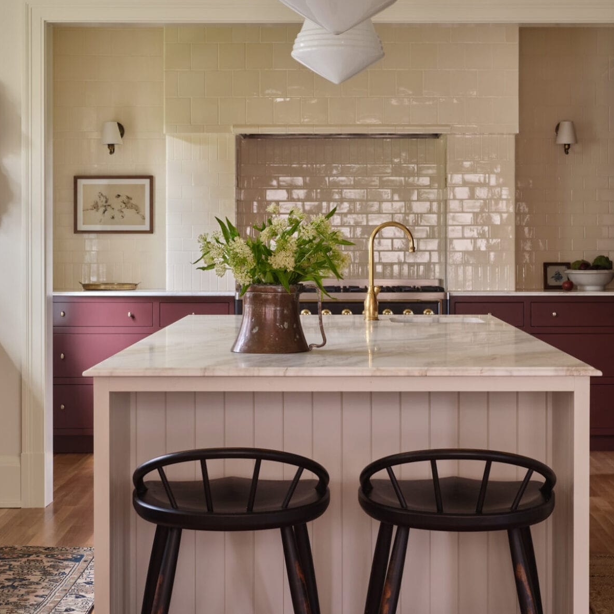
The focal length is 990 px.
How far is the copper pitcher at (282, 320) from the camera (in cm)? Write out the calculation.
Edges: (235, 341), (326, 341)
True size ≈ 24.8 cm
Size in pixels = 326 − 235 = 91 px
Depth = focal length × true size / size in pixels = 990 × 24.8 / 91 = 269.8 cm
